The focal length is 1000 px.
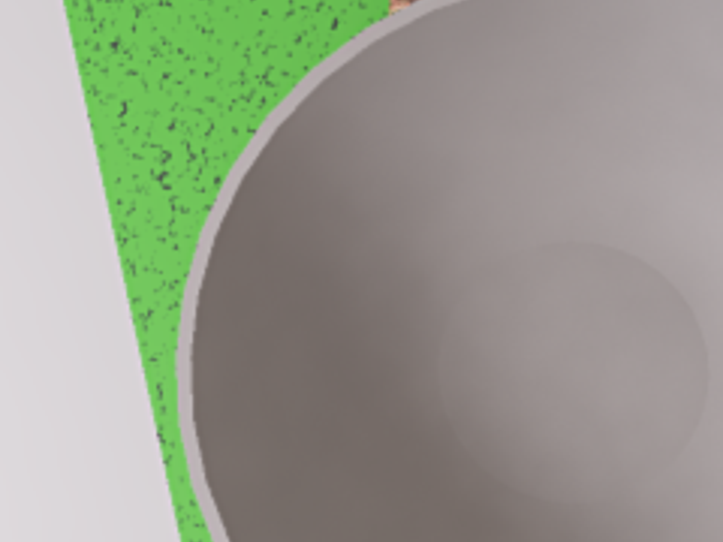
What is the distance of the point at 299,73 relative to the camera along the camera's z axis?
247 mm

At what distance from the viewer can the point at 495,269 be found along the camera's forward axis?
22.7 centimetres

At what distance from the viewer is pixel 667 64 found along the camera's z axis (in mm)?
198

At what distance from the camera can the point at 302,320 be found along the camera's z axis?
0.712 ft

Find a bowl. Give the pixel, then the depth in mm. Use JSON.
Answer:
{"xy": [613, 377], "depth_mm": 219}

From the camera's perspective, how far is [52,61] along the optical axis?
0.265 m
